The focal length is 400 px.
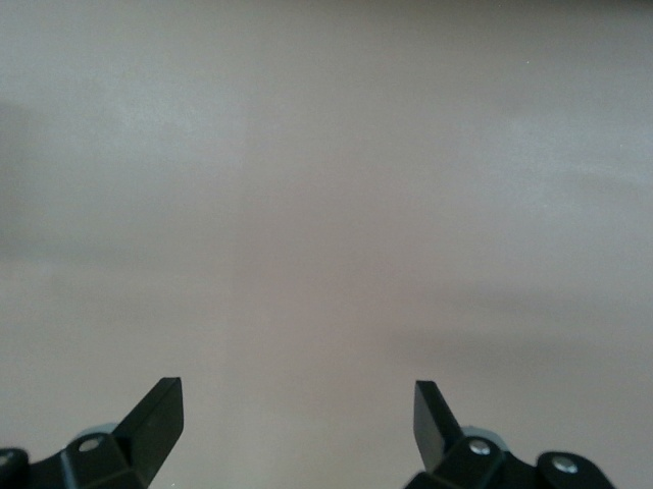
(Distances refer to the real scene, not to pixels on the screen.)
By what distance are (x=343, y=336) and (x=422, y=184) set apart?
244 millimetres

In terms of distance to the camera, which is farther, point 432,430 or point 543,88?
point 543,88

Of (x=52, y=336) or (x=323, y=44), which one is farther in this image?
(x=52, y=336)

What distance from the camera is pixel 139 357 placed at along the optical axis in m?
0.59

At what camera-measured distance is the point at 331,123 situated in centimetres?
53.5

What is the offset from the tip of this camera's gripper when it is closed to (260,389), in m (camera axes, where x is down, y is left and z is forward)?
(0.156, 0.092, 0.426)

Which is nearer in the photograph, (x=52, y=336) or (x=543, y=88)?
(x=543, y=88)

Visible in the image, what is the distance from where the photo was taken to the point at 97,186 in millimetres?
555

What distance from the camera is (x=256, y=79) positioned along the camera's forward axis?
530 millimetres

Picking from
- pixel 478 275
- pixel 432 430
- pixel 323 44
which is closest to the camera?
pixel 432 430

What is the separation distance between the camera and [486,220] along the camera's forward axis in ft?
1.80

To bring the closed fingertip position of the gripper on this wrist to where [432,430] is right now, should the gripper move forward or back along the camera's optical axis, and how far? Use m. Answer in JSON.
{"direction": "back", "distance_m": 0.042}

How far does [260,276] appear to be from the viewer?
0.57 meters

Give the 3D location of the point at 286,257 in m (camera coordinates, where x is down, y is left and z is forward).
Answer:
(0.016, 0.061, 0.561)

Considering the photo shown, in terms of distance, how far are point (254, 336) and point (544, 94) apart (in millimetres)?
523

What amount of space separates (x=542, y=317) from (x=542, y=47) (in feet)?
1.21

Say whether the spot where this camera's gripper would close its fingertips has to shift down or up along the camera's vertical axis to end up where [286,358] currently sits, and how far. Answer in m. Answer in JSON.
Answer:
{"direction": "down", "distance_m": 0.106}

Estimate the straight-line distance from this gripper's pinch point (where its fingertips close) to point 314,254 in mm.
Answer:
399

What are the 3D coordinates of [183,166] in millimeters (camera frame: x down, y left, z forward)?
(-111, 203, 548)

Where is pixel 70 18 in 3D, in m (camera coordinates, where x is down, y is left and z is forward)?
(-0.306, 0.347, 0.525)

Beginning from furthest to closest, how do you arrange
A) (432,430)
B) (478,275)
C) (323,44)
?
(478,275) → (323,44) → (432,430)

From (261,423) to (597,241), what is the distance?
553 millimetres

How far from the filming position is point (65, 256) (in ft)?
1.87

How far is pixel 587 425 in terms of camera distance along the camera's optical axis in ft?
1.91

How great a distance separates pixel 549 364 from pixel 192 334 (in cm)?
52.5

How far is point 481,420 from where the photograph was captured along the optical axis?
1.923 ft

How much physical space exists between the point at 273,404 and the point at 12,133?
0.54m
